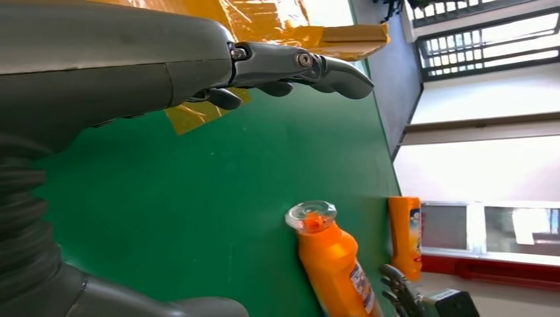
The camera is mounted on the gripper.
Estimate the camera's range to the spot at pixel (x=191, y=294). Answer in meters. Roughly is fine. 0.27
